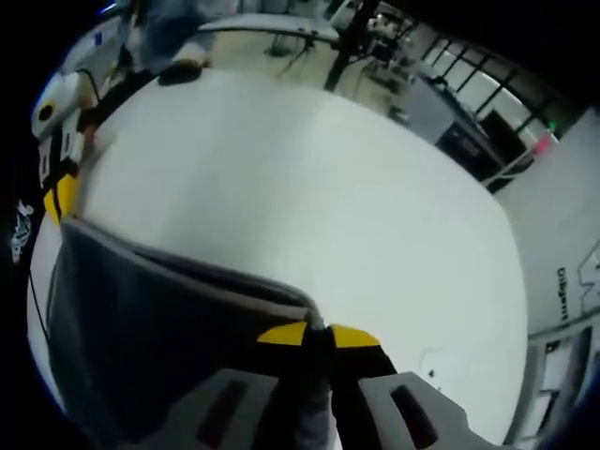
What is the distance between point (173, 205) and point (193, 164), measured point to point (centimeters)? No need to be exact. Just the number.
5
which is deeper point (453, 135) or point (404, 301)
point (453, 135)
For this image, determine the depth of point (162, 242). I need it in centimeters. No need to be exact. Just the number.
14
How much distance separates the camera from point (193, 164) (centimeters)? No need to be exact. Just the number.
18
